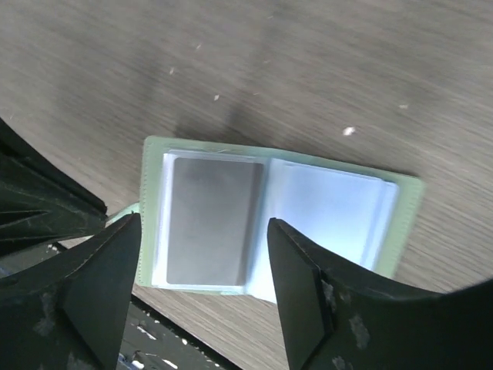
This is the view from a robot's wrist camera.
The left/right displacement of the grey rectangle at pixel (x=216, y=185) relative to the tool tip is 0.8 centimetres right.
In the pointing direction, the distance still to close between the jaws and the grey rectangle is 4.4 centimetres.
